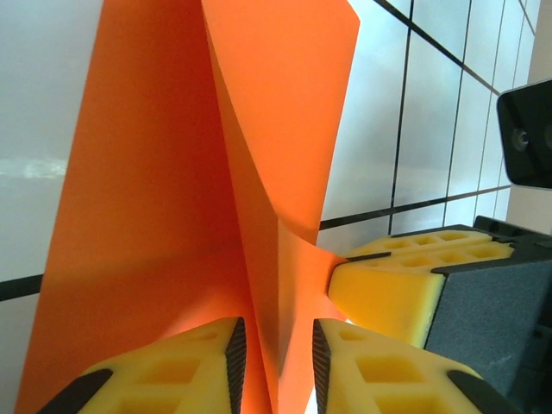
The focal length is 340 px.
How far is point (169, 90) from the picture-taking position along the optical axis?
8.6 centimetres

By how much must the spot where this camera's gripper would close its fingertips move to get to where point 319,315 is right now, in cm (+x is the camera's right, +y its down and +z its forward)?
(1.6, 0.7, 3.9)

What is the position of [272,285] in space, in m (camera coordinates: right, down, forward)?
(-0.001, 0.021, 0.094)

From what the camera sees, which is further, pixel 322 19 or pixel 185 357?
pixel 322 19

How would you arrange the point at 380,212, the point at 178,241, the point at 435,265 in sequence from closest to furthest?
the point at 178,241
the point at 435,265
the point at 380,212

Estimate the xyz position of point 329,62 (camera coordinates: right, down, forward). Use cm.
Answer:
(2.2, -5.7, 13.2)

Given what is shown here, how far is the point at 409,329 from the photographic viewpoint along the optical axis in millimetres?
110

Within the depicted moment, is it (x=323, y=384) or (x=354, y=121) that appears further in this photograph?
(x=354, y=121)

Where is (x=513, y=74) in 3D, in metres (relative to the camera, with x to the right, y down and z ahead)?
(0.274, -0.154, 0.387)

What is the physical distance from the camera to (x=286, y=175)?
12.3 centimetres

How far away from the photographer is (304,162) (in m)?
0.129

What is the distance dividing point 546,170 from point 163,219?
0.149 m

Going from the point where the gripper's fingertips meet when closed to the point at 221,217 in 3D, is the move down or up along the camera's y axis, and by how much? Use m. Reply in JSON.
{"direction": "up", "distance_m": 0.032}

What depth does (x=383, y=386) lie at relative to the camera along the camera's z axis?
0.195ft

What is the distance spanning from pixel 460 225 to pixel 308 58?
0.105 metres

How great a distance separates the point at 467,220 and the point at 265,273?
0.970 ft

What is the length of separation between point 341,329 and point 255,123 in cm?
6.6

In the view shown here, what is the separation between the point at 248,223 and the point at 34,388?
0.061 meters

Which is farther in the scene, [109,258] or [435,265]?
[435,265]

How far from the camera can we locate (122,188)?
81mm

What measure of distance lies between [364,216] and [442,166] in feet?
0.383

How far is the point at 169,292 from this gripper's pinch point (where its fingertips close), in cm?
3.2

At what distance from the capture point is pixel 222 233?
4.16 inches

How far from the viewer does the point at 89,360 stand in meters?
0.081

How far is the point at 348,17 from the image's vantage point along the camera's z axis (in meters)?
0.137

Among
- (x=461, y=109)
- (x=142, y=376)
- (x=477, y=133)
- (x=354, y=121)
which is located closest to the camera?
(x=142, y=376)

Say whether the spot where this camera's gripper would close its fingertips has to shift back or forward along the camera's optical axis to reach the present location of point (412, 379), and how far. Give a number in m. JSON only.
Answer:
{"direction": "back", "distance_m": 0.030}
